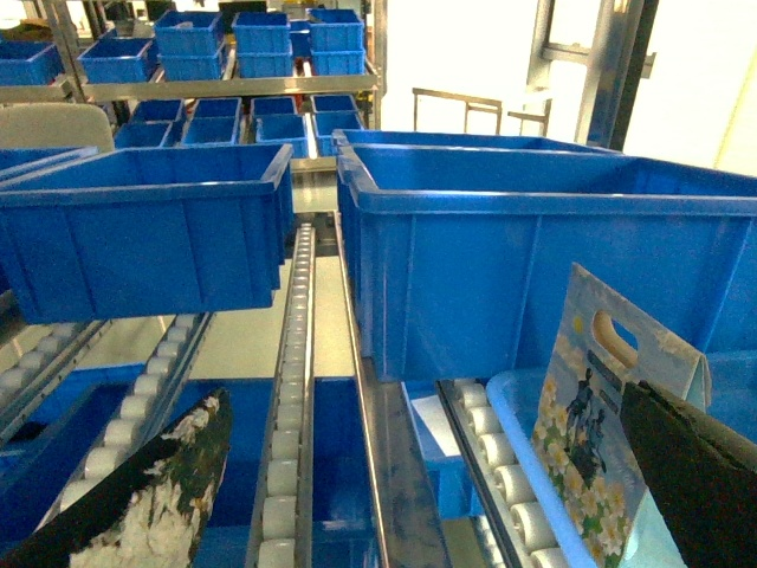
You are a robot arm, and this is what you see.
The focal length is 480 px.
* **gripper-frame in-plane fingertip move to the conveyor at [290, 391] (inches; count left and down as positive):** 4, 10
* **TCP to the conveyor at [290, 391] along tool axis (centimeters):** 28
